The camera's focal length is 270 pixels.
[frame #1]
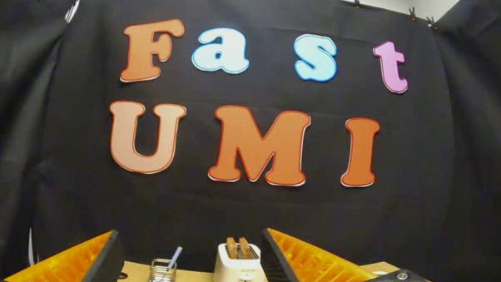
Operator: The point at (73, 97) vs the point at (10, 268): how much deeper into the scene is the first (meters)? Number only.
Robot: 0.325
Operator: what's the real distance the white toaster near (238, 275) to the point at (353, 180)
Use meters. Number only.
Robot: 0.613
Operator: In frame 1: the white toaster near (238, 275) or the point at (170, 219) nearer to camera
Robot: white toaster near (238, 275)
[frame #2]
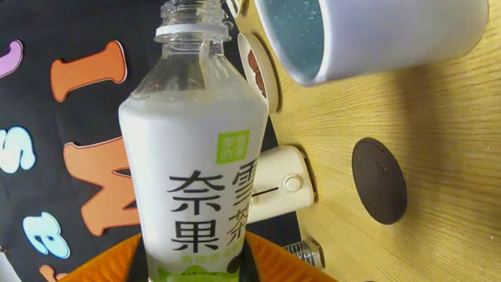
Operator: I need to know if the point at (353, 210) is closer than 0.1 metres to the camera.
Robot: no
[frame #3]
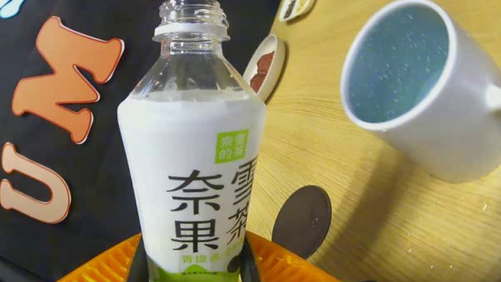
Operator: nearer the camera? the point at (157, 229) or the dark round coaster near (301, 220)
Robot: point at (157, 229)
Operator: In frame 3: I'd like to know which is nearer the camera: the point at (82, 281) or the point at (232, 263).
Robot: point at (82, 281)
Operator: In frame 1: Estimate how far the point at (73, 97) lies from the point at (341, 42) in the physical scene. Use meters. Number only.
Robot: 1.165
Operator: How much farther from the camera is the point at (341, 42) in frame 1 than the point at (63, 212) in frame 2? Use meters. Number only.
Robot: 0.360
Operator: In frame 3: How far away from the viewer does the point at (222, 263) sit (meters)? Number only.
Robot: 0.112
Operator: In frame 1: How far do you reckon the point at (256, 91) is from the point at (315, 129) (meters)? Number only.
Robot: 0.270
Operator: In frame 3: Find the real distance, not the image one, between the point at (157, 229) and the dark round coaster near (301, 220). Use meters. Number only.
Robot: 0.144
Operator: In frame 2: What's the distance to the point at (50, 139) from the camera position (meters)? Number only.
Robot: 0.734
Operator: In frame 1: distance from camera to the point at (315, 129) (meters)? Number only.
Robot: 0.985
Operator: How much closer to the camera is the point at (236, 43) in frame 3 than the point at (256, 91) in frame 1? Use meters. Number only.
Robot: 0.278
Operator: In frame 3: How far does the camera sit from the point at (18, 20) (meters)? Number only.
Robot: 0.551
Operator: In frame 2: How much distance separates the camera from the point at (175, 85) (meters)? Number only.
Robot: 0.085
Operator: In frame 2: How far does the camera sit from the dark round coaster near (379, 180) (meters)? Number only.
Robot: 0.218
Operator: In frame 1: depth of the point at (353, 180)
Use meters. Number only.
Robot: 0.971
